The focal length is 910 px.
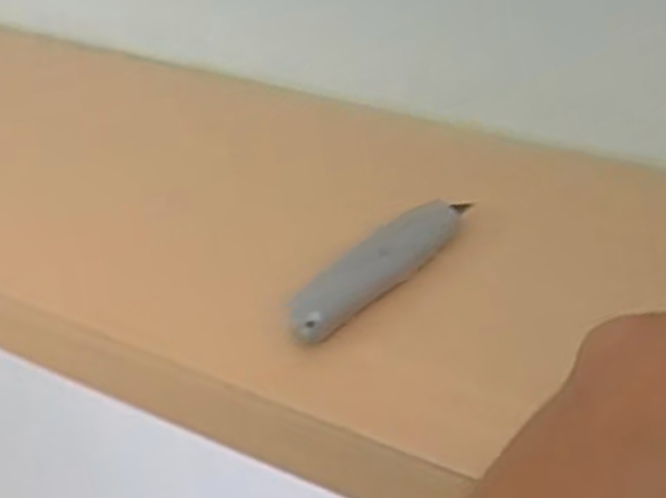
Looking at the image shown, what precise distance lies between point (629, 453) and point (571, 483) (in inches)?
0.68

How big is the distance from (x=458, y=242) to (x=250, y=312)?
129 mm

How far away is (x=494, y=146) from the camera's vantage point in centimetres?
56.8

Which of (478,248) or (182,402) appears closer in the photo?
(182,402)

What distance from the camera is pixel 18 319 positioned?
0.470 metres

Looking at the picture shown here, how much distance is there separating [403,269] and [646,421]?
279mm

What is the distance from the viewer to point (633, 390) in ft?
0.711

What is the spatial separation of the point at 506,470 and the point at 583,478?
28 millimetres

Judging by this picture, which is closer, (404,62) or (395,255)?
(395,255)

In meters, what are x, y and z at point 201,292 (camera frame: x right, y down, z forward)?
(-0.081, 0.027, 0.555)

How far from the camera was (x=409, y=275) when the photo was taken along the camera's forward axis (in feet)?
1.606

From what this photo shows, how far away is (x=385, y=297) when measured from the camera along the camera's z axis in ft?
1.567

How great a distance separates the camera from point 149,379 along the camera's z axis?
436 mm

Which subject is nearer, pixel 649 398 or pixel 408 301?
pixel 649 398

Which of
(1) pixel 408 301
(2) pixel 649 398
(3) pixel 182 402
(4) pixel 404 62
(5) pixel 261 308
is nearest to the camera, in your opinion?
(2) pixel 649 398

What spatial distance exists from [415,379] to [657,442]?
0.227m

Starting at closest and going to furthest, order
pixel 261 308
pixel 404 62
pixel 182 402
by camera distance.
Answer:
pixel 182 402
pixel 261 308
pixel 404 62

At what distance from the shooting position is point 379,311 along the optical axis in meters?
0.470

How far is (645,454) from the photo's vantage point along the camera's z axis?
206 millimetres

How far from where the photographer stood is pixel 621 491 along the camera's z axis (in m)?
0.208

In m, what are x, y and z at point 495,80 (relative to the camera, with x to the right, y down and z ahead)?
(0.133, -0.138, 0.756)

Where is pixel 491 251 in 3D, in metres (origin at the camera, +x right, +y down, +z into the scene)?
(0.086, 0.001, 0.499)
